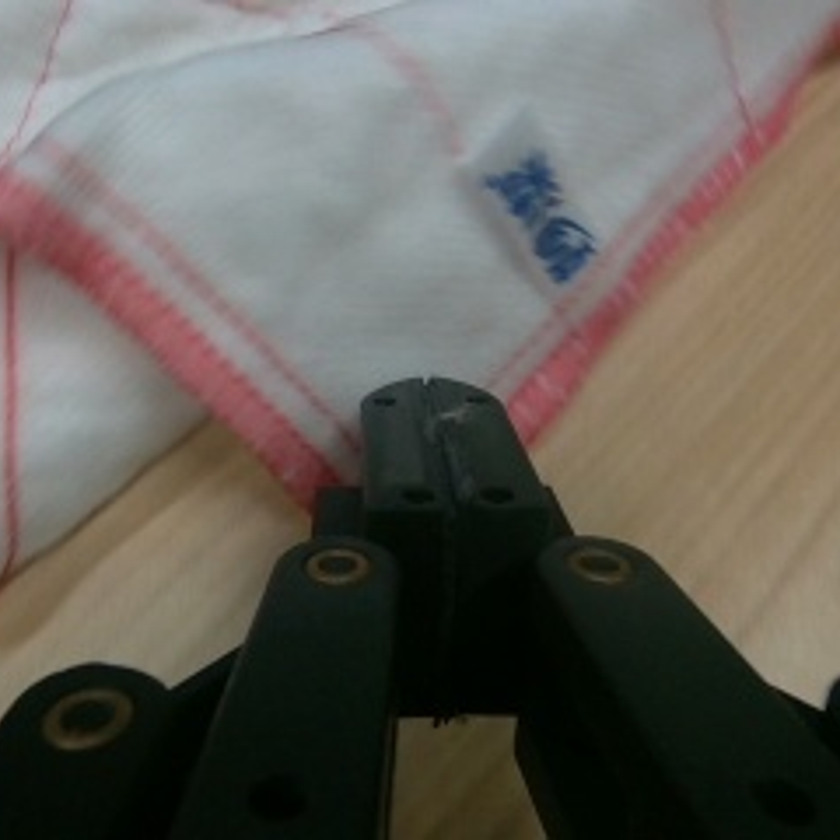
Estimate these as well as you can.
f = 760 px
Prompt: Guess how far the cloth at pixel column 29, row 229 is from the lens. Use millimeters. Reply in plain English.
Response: The camera is separated from the cloth at pixel column 29, row 229 by 100 mm.

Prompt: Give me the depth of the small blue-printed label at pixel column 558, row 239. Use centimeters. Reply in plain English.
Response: The range from the camera to the small blue-printed label at pixel column 558, row 239 is 11.4 cm.

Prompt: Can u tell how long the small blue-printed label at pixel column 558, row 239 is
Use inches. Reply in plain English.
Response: From one end to the other, the small blue-printed label at pixel column 558, row 239 is roughly 1.0 in.

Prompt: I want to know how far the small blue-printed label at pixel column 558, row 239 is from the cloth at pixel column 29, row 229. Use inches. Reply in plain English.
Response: In the real scene, the small blue-printed label at pixel column 558, row 239 and the cloth at pixel column 29, row 229 are separated by 2.9 in, point to point.

